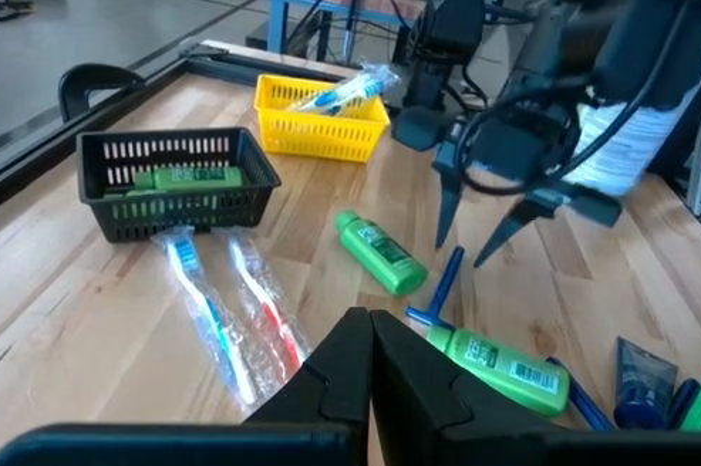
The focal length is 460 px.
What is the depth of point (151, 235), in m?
0.385
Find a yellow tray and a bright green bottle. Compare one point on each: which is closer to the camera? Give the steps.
Yellow tray: at (340, 138), depth: about 52.9 cm
Bright green bottle: at (381, 255), depth: about 38.9 cm
Comparison: 38.9 < 52.9
Answer: bright green bottle
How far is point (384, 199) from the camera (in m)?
0.503
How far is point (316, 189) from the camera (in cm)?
49.8
